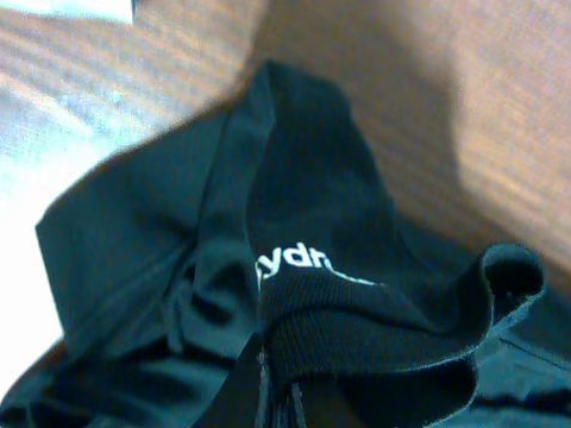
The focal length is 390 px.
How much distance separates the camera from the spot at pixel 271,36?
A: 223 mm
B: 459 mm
A
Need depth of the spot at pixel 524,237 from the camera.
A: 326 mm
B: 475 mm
A
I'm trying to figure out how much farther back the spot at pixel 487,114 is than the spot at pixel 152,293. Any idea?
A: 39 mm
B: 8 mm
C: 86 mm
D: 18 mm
A
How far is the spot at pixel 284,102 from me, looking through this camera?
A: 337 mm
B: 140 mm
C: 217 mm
C
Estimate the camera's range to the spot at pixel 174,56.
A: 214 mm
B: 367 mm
A
